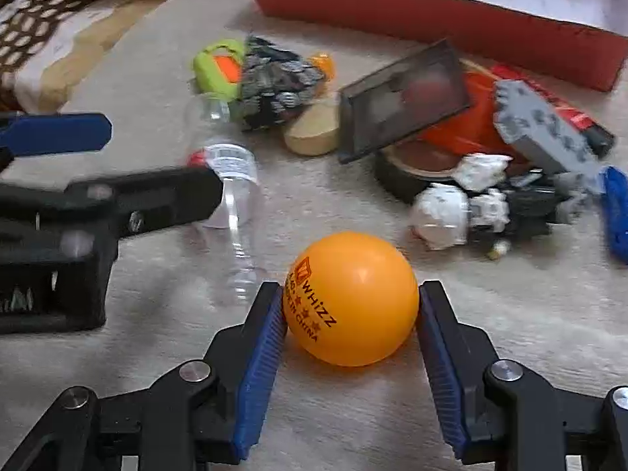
[INFO] grip width for the orange ball: 3.6 cm
[INFO] distance from camera to the orange ball: 10.0 cm
